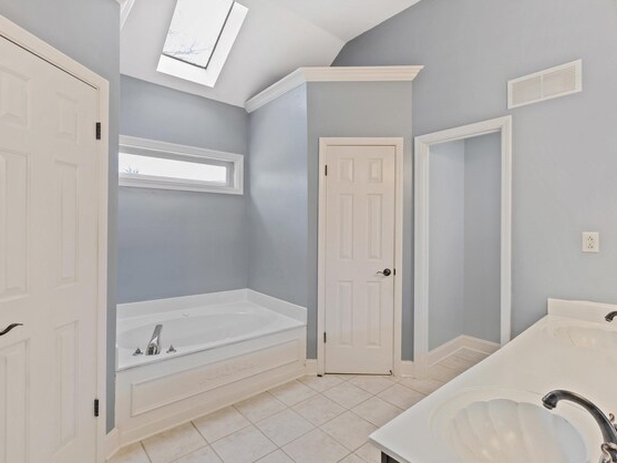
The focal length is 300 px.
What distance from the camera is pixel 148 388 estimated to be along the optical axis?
6.33 ft

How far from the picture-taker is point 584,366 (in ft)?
3.69

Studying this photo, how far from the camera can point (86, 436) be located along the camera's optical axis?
159cm

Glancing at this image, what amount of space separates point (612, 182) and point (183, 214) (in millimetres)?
3280

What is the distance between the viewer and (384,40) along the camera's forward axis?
9.65ft

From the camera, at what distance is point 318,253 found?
2.75 m

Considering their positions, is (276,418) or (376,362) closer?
(276,418)

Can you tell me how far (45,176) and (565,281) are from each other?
2.83 meters

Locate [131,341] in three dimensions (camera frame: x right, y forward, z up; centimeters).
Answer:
(-148, 253, -92)

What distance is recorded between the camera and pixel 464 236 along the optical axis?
3281mm

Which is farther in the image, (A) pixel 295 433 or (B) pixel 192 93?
(B) pixel 192 93

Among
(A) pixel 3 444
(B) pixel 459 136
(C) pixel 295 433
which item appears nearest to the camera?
(A) pixel 3 444

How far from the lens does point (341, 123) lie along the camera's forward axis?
8.94 ft

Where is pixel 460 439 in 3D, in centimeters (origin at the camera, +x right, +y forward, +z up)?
(39, 80, -54)

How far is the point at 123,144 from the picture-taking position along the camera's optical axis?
8.98 ft

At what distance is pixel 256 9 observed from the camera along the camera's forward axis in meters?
2.65

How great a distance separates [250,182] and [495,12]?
8.49ft

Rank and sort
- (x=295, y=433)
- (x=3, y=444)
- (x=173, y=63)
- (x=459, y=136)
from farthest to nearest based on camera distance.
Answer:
(x=173, y=63), (x=459, y=136), (x=295, y=433), (x=3, y=444)

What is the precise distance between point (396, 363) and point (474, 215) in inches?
67.8

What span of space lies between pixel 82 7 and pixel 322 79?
174cm

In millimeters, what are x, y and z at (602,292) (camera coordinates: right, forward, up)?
(1641, 1729, -344)

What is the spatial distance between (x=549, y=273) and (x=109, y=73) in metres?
2.90

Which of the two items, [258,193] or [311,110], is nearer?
[311,110]
